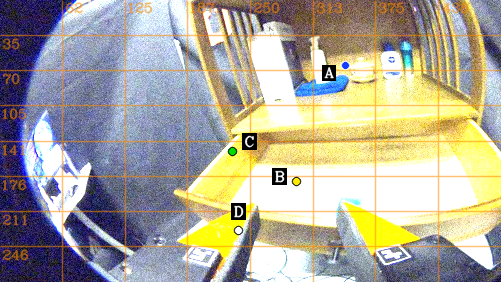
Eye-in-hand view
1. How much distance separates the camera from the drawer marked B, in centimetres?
around 36.9 centimetres
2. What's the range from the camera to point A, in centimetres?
around 51.0 centimetres
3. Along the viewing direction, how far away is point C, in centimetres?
around 40.0 centimetres
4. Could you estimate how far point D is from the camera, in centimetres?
around 11.0 centimetres
